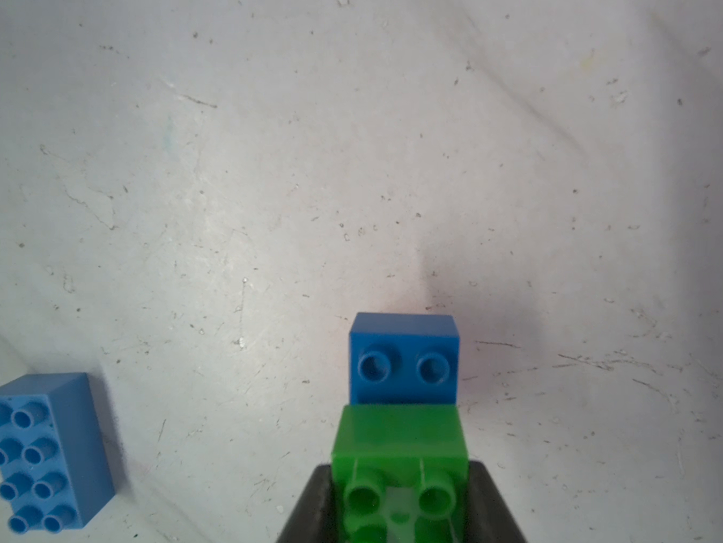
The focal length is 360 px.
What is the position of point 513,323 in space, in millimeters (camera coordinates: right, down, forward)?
(67, 21, 153)

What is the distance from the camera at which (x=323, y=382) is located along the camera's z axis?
0.557ft

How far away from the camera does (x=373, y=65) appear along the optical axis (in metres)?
0.142

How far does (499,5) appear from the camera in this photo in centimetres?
13.2

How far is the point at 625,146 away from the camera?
0.134 meters

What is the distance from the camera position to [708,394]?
5.79 inches

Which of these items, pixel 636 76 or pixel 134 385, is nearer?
pixel 636 76

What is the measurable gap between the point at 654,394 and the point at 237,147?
207 mm

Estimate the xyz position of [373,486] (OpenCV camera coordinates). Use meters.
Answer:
(0.003, 0.043, 0.078)

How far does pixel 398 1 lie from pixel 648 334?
6.45 inches

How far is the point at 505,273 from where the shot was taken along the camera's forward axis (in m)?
0.150

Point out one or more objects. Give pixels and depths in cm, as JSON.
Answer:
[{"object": "green brick", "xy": [400, 449], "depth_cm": 8.2}, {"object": "stacked bar", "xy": [403, 355], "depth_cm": 10.1}]

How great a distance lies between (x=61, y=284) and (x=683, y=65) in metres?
0.273

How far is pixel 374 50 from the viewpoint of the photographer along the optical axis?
14.1 cm

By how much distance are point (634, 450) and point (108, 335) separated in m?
0.250

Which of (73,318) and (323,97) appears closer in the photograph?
(323,97)

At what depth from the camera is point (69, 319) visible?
0.591ft
